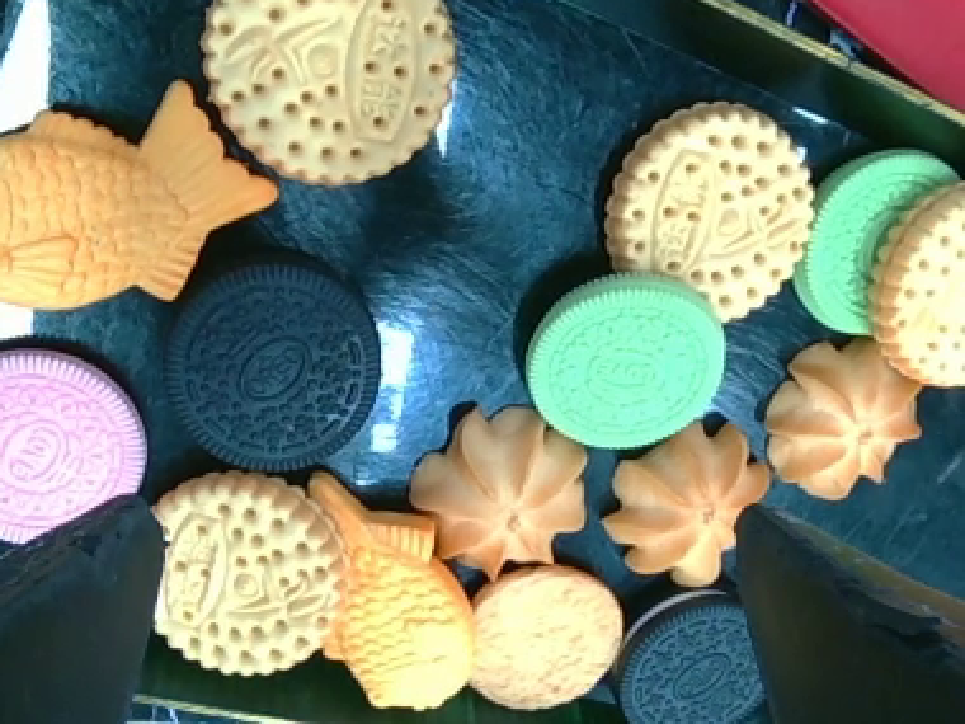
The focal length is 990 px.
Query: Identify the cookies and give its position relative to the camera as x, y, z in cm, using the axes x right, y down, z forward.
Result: [3.2, -0.7, 21.4]
